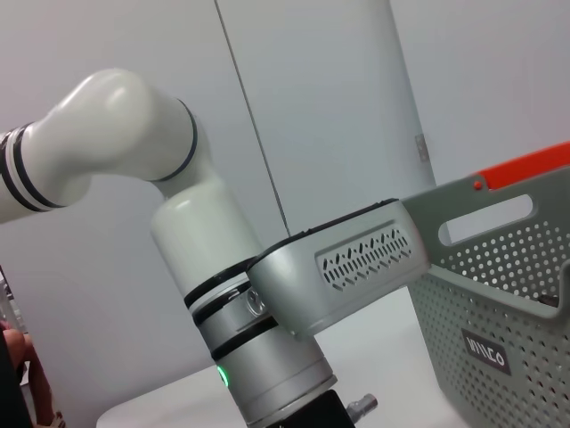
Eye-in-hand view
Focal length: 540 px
Q1. Tell me how far it is between pixel column 272, row 106 and pixel column 221, row 315. Answer in centimetres. Tell me briefly.
A1. About 53.8 cm apart.

Q2. Tell me how far it is between pixel column 134, row 202 and pixel column 212, row 325. Answer in centimetres. Tell me briefly.
A2. About 49.1 cm apart.

Q3. Tell me how far it is between pixel column 418, row 189 and pixel column 40, row 88. Answer in centimetres. Tell me briefly.
A3. About 59.5 cm apart.

Q4. Pixel column 272, row 106 — depth in centimetres? Tell me briefly.
A4. That's 84.0 cm.

Q5. At what distance from the camera does pixel column 418, row 189 appear in centimetres? Tell me briefly.
A5. Pixel column 418, row 189 sits about 89.8 cm away.

Q6. Work out how far pixel column 40, row 88 is from the camera's viewpoint. Answer in centimetres. Tell me briefly.
A6. It's 76.9 cm away.

